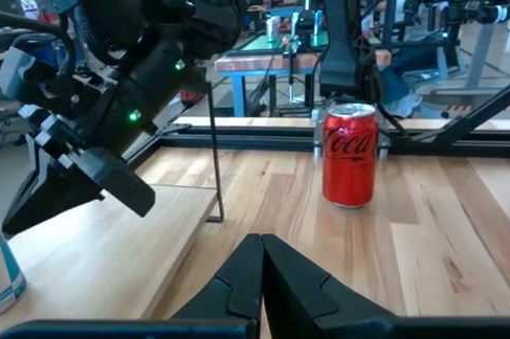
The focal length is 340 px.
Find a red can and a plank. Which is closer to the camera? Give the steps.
Red can: pixel (351, 121), depth: about 38.4 cm
Plank: pixel (100, 256), depth: about 32.9 cm
Comparison: 32.9 < 38.4
Closer to the camera: plank
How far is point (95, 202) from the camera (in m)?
0.420
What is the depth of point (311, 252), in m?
0.374
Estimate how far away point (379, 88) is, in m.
0.541
